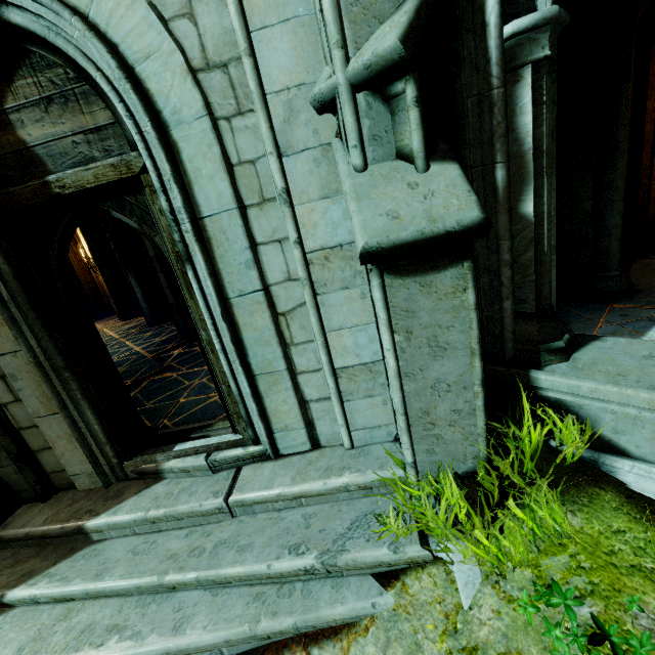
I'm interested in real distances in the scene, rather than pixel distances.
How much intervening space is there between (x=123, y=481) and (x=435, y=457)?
3236 mm

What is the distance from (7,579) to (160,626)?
65.6 inches

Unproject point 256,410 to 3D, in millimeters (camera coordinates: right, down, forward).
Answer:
(-649, 761, 2988)

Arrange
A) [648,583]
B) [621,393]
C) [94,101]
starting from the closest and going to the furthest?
[648,583] < [621,393] < [94,101]

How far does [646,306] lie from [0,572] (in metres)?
7.32

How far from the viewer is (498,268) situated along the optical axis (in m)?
2.40

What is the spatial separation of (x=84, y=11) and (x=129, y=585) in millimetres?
4055

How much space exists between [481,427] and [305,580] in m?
1.70

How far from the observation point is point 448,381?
2141 mm

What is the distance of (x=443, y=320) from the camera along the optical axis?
200 centimetres

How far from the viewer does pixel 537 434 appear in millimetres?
2244

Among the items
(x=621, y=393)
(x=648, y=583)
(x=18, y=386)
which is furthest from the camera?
(x=18, y=386)

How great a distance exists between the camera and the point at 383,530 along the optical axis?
227 centimetres

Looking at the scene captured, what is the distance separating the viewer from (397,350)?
207 cm

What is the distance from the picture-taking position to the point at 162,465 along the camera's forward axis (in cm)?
330

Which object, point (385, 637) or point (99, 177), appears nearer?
point (385, 637)

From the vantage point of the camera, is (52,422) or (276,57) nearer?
(276,57)

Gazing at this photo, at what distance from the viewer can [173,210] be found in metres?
2.50

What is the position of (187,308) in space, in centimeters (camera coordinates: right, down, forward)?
(-124, -17, 290)

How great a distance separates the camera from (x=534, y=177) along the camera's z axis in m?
2.15

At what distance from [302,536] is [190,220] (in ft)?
8.45

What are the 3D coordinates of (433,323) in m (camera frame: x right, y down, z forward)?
(0.65, -0.02, 2.01)

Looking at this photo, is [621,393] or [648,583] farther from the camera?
[621,393]
